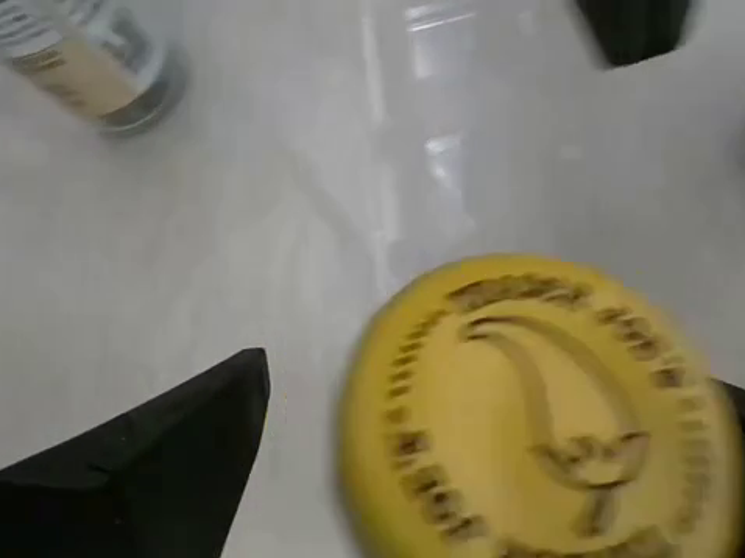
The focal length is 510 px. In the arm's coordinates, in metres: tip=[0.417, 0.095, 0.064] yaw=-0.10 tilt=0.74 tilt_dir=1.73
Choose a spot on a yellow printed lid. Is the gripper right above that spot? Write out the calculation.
Yellow printed lid: pixel (540, 430)
Where the gripper would land: (446, 368)
Error right in the picture ≈ 0.018 m
Error up in the picture ≈ -0.016 m
Picture right, in the arm's axes = (cos(yaw), sin(yaw)) = (cos(-0.10), sin(-0.10)) = (0.995, -0.100)
Picture up, in the arm's axes = (-sin(yaw), cos(yaw)) = (0.100, 0.995)
Move = error right × picture right + error up × picture up = 0.018 × (0.995, -0.100) + (-0.016) × (0.100, 0.995) = (0.016, -0.018) m
Target = tip + move = (0.417, 0.095) + (0.016, -0.018) = (0.433, 0.077) m
Distance to move = √(0.016² + (-0.018)²) = 0.024 m
Lined up (within 0.02 m)? 0.024 ≥ 0.02, so no
